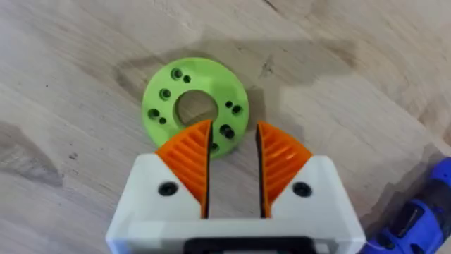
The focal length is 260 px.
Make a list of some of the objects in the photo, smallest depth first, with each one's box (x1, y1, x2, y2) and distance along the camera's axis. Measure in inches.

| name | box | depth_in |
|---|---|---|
| green plastic ring | [142, 58, 249, 158] | 8.6 |
| blue power tool | [362, 157, 451, 254] | 9.3 |

